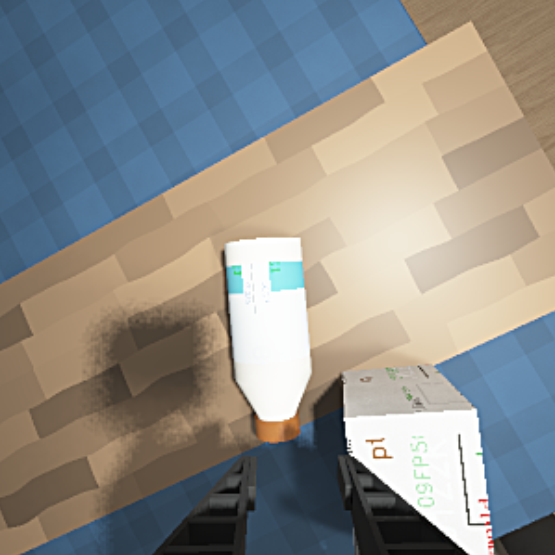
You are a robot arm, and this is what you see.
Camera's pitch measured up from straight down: 8 deg
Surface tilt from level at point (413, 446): 0 deg
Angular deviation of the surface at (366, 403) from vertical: 0 deg
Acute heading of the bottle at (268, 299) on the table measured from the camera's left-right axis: 85 deg
